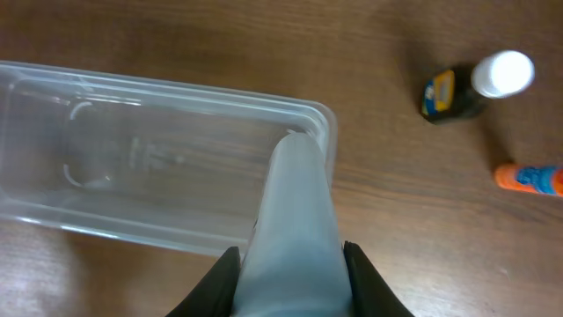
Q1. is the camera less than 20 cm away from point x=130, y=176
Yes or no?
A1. no

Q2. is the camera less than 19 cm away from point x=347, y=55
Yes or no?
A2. no

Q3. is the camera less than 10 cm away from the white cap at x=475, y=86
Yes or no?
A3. no

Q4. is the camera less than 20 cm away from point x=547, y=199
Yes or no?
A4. no

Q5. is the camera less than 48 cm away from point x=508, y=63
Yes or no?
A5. yes

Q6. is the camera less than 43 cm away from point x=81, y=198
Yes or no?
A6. yes

